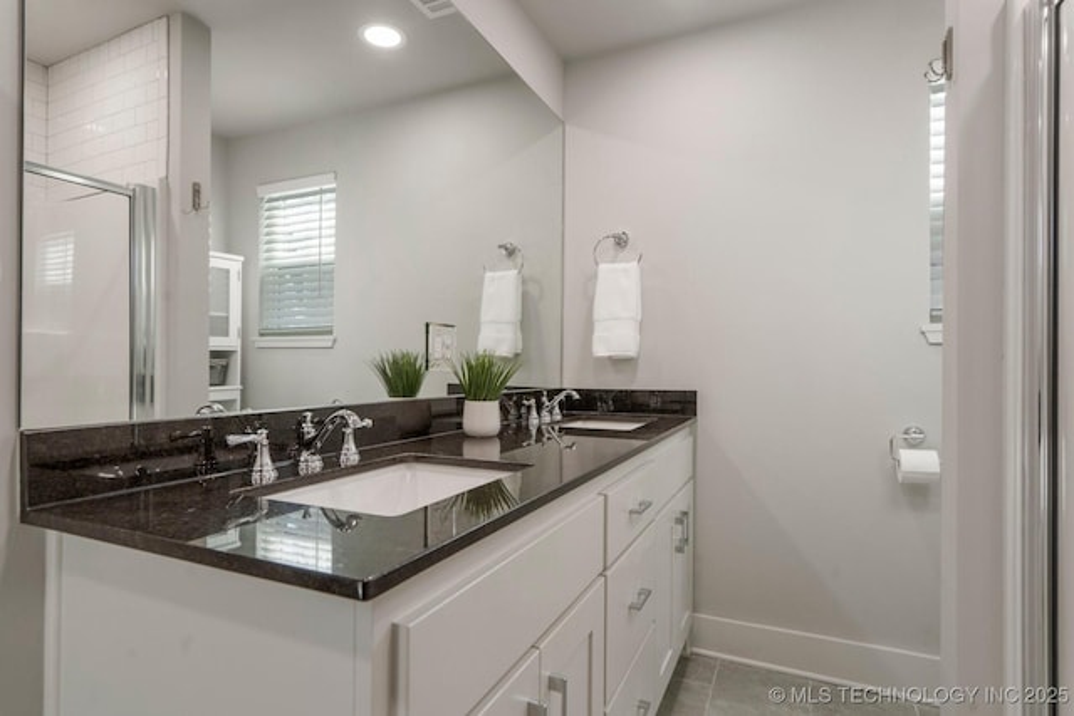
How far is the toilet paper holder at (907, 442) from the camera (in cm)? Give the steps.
Endpoints: (888, 451), (925, 431)
Real size: about 14.4 cm
Apparent size = sqrt((925 - 888)^2 + (451 - 431)^2) = 42 px
Focal length: about 570 px
Depth = focal length * real size / apparent size = 570 * 14.4 / 42 = 195.4 cm
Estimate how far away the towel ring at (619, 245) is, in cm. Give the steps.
Endpoints: (592, 256), (641, 256)
Real size: about 20.5 cm
Apparent size = 641 - 592 = 49 px
Depth = focal length * real size / apparent size = 570 * 20.5 / 49 = 238.5 cm
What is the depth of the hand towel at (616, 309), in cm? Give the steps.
Endpoints: (618, 262), (616, 359)
Real size: about 39.8 cm
Apparent size = sqrt((618 - 616)^2 + (359 - 262)^2) = 97 px
Depth = focal length * real size / apparent size = 570 * 39.8 / 97 = 233.9 cm
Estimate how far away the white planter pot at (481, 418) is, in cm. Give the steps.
Endpoints: (462, 418), (500, 418)
Real size: about 11.9 cm
Apparent size = 500 - 462 = 38 px
Depth = focal length * real size / apparent size = 570 * 11.9 / 38 = 178.5 cm
